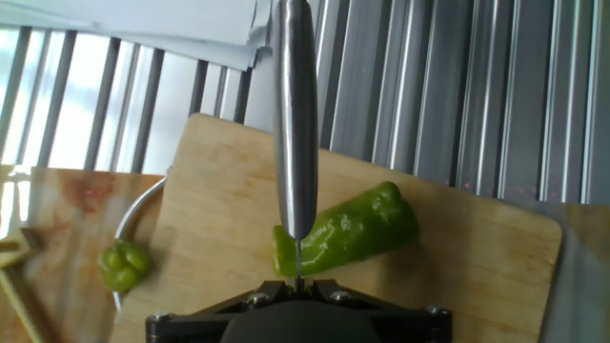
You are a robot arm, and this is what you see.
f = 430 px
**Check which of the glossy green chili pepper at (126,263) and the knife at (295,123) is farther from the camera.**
glossy green chili pepper

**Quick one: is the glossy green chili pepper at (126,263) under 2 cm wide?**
no

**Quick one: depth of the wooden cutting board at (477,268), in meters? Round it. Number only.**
0.36

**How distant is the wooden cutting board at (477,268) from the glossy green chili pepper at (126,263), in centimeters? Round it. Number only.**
28

